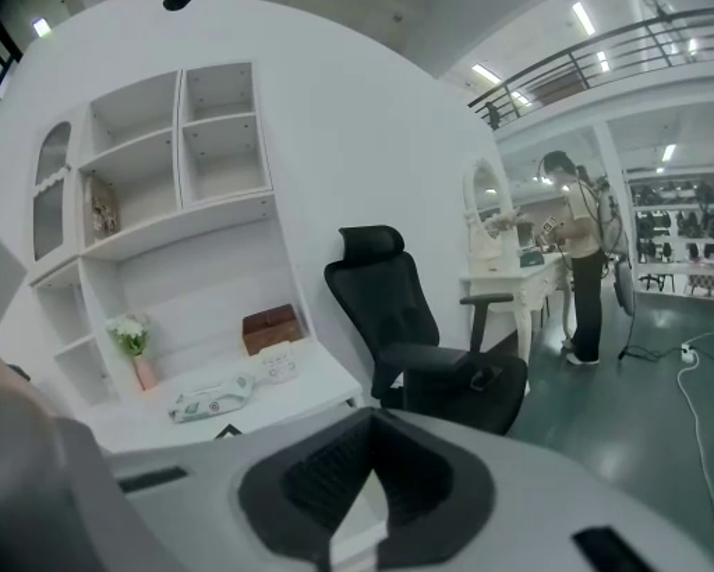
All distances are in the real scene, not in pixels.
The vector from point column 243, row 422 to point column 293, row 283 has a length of 0.465 m.
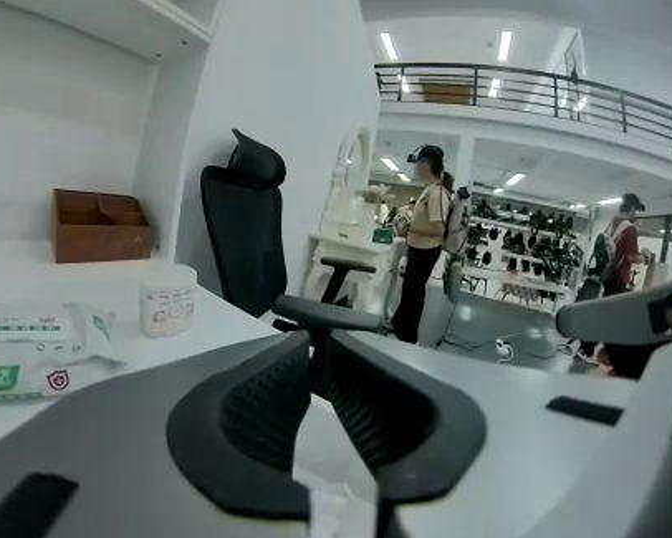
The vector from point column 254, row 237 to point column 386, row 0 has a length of 4.570 m.
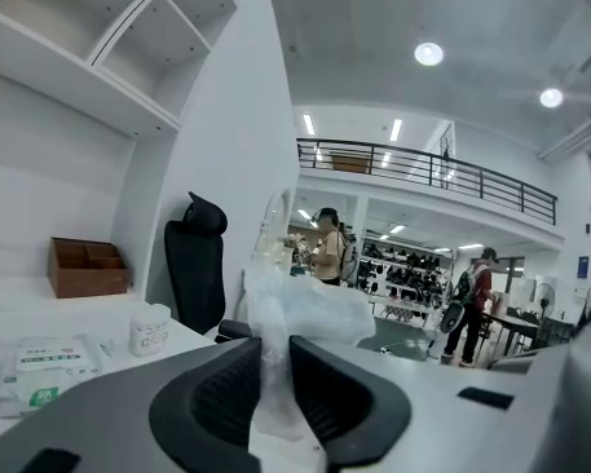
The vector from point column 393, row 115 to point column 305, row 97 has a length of 2.036 m.
